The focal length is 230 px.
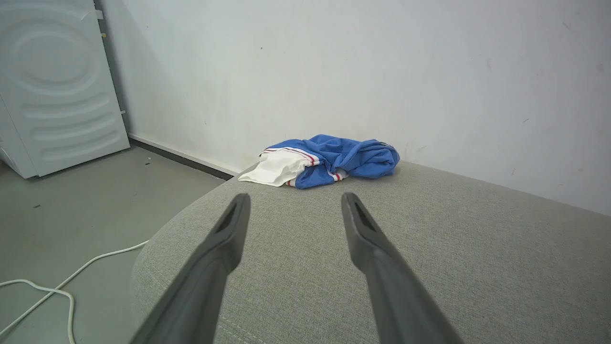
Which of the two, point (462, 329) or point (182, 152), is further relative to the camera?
point (182, 152)

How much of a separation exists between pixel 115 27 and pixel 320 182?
1.43 metres

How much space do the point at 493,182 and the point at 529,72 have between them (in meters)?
0.28

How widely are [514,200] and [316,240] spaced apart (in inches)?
14.91

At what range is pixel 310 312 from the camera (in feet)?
0.79

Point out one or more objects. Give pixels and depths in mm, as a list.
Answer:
- white appliance (57, 86): 1025 mm

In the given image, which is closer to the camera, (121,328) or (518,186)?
(121,328)

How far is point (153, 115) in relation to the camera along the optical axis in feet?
4.12

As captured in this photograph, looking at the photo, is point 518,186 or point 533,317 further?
point 518,186

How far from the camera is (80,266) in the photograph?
2.225ft

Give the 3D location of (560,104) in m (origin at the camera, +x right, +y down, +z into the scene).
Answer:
(0.571, -0.176, 0.491)

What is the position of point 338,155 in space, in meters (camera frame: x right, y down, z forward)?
(0.058, -0.048, 0.416)

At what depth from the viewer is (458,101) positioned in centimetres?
58.7

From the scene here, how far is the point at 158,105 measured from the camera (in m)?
1.20

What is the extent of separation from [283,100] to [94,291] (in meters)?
0.81

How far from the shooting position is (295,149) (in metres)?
0.45

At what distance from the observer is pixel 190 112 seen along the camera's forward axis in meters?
1.10

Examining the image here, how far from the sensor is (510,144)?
22.41 inches
